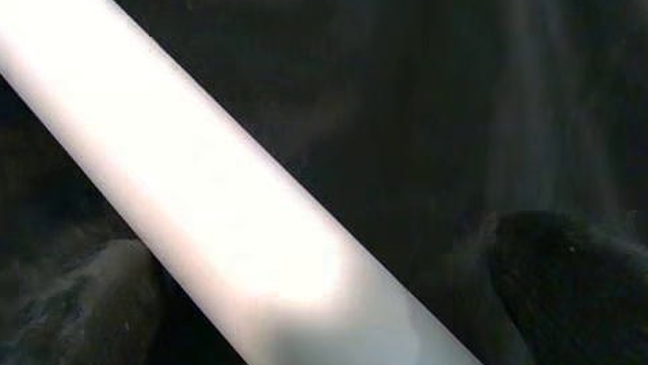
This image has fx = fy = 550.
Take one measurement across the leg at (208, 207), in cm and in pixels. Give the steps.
Physical span ≈ 2.7 cm
Opposite edges: (159, 258), (264, 151)
Apparent span = √((264 - 159)² + (258 - 151)²) = 150 px
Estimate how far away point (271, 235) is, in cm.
9.1
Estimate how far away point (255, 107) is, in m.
0.135
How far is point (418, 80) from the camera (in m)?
0.146
